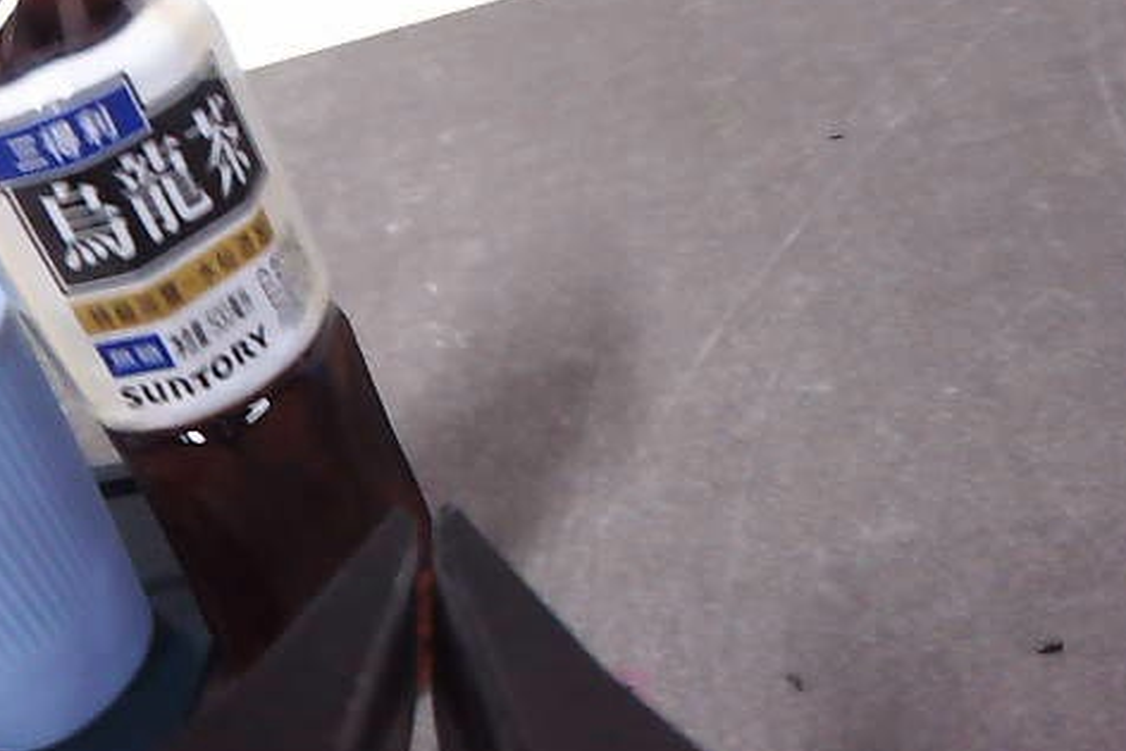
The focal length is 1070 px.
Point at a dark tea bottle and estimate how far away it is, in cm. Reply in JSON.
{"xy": [82, 113], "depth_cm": 19.4}
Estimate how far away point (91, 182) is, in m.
0.199
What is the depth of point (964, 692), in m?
0.223
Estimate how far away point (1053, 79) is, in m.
0.403
